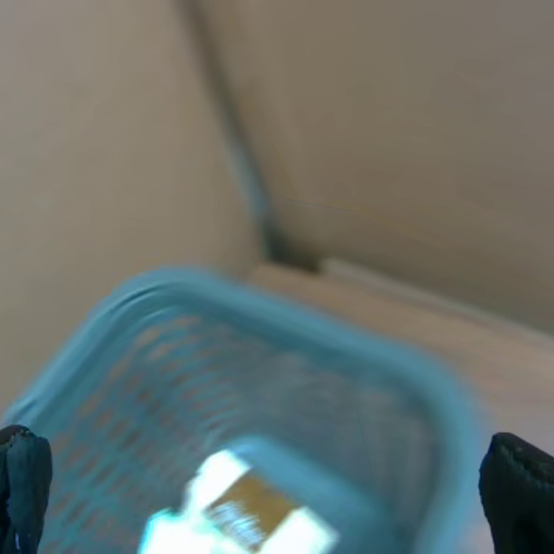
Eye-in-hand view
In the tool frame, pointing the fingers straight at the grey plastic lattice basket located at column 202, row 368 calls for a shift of 5 cm left and 21 cm down.
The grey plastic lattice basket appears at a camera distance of 46 cm.
